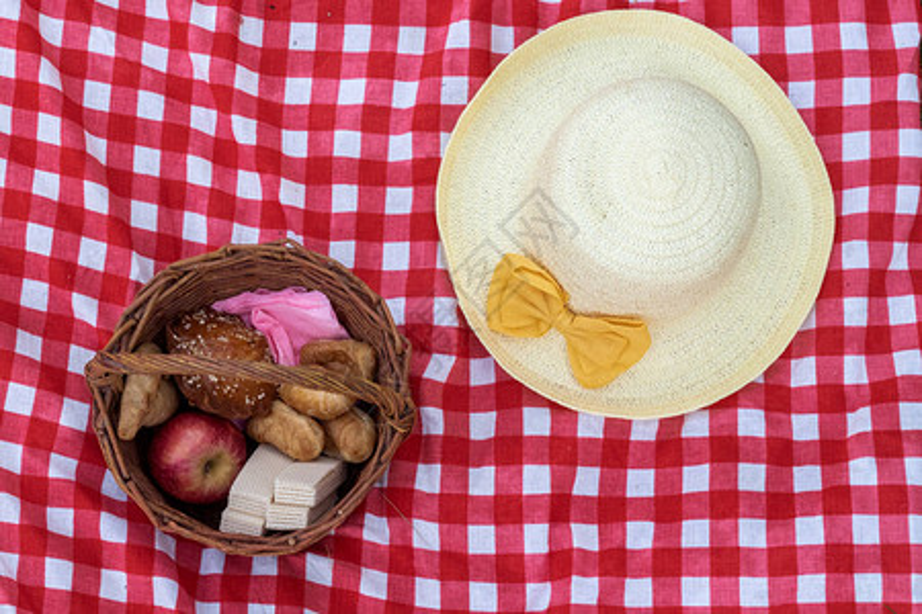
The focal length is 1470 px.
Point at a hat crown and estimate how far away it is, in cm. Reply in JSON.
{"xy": [648, 197], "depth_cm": 117.2}
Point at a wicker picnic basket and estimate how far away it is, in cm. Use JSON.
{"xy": [222, 285], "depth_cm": 131.4}
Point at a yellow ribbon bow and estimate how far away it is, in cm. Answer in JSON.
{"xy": [550, 310], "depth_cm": 123.7}
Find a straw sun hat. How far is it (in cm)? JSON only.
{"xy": [638, 211], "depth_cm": 117.7}
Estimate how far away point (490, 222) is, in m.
1.287
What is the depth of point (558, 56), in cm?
128.8
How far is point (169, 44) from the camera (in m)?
1.384
